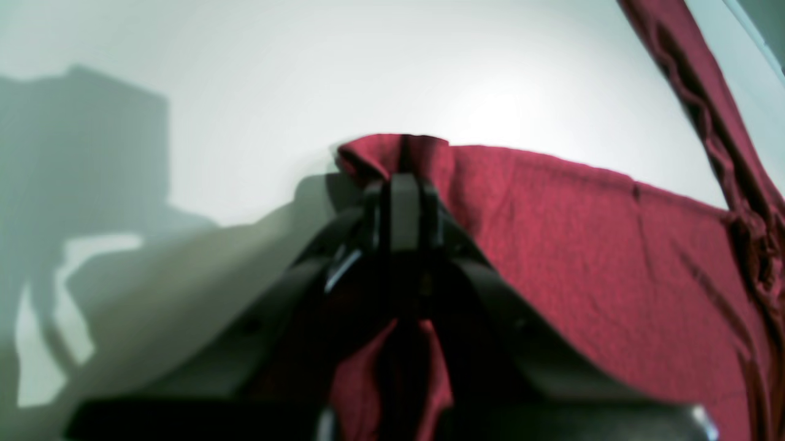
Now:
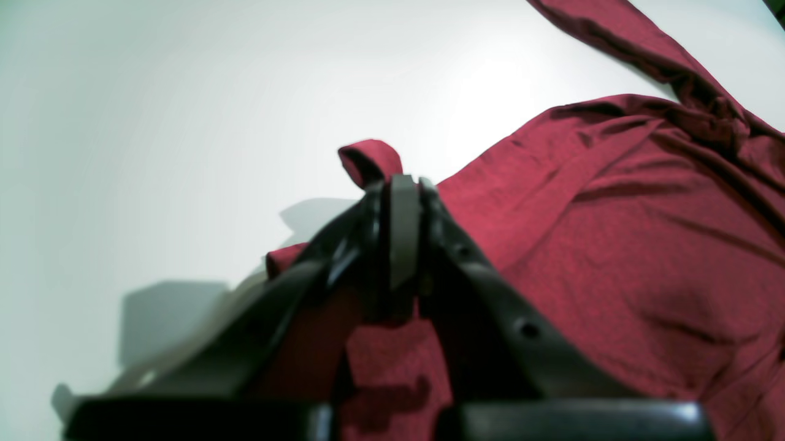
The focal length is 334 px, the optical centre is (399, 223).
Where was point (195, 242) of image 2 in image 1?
out of view
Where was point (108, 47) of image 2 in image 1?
out of view
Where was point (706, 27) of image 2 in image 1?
out of view
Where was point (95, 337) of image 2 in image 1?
out of view
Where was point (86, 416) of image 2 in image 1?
on the gripper
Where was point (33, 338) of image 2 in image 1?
out of view
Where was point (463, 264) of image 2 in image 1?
on the gripper
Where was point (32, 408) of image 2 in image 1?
out of view
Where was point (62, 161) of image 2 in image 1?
out of view
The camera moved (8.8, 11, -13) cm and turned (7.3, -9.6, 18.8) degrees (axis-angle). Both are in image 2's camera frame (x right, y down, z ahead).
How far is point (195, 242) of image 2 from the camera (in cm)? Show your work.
Same point in image 1: out of view, so can't triangulate
Estimated depth ≈ 17.5 cm
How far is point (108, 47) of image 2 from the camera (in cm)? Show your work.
Same point in image 1: out of view, so can't triangulate
Estimated depth ≈ 21.9 cm
